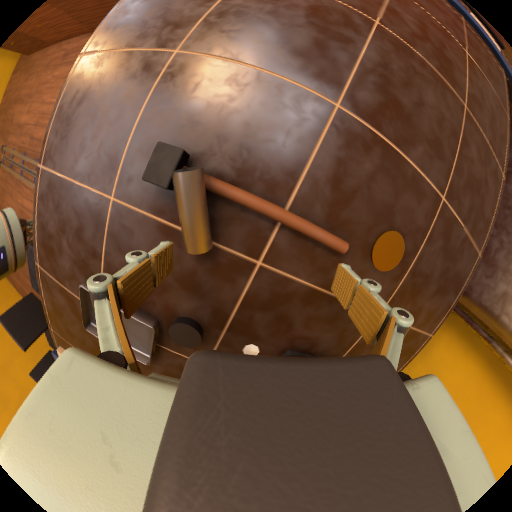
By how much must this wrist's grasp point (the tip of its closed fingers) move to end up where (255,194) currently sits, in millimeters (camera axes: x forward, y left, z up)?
(40, 0, 90)

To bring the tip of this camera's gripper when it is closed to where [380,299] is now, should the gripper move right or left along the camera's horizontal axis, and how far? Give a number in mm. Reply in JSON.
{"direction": "right", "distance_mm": 102}

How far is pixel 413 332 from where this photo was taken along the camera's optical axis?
1.109 ft

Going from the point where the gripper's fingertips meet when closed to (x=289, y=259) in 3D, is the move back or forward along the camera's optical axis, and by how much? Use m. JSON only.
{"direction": "forward", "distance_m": 0.071}

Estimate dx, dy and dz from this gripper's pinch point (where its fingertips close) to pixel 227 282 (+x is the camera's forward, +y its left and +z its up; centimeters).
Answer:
(8.4, 4.1, -2.8)

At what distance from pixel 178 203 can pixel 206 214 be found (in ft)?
0.116

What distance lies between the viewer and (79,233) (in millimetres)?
261

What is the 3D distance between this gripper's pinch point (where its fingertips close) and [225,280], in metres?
0.097

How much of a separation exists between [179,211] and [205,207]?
3.0 centimetres

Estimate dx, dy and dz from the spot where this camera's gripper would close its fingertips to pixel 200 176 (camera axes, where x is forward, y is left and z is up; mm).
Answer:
(-9, 59, 96)

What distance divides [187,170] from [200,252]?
0.098 meters

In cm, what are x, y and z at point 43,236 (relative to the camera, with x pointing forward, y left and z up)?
(26.1, 47.6, 4.4)

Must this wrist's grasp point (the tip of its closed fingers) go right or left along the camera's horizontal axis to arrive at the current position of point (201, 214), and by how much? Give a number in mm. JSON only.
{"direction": "left", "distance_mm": 61}

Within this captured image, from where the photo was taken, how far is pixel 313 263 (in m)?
0.278

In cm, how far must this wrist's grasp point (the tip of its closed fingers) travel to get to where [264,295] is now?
10.4

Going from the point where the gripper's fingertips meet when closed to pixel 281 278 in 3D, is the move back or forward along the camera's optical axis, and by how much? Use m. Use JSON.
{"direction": "forward", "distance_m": 0.081}

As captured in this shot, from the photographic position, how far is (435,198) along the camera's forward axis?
23.5 cm

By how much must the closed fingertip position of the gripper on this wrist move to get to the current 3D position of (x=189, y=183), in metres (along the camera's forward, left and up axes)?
(-0.014, 0.069, 0.087)

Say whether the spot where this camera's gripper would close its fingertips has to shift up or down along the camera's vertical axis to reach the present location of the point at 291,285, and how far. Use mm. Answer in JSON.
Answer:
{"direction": "down", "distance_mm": 32}

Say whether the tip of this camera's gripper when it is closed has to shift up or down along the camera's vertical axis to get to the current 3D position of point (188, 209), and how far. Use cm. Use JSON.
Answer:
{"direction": "up", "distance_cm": 6.2}
